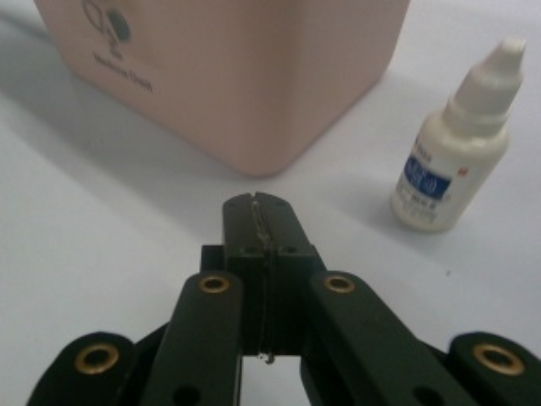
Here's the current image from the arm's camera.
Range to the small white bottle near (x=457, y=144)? ~136 mm.
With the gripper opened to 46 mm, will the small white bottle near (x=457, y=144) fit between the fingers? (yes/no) Yes.
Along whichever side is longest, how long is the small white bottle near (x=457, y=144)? ~81 mm.
